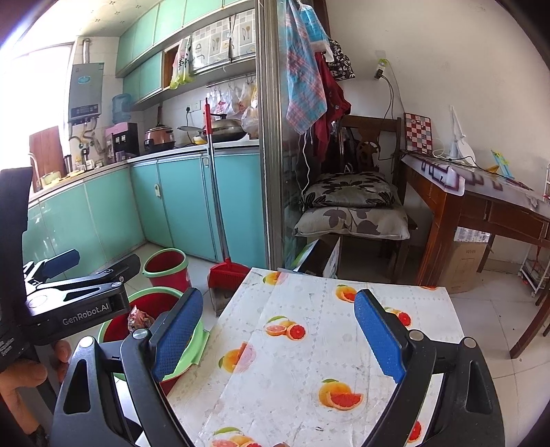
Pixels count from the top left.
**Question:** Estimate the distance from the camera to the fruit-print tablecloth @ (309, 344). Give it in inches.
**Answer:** About 13.5 in from the camera.

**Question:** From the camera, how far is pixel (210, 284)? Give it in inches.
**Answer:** The camera is 40.9 in from pixel (210, 284).

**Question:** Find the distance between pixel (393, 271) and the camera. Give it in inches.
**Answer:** It's about 39.8 in away.

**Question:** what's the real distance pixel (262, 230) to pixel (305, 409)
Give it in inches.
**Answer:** About 35.0 in apart.

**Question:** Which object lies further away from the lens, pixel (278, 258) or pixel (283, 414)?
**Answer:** Pixel (278, 258) lies farther out.

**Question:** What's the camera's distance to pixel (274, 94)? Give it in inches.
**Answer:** Roughly 22.1 in from the viewpoint.

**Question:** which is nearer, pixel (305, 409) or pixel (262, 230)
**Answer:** Going with pixel (305, 409).

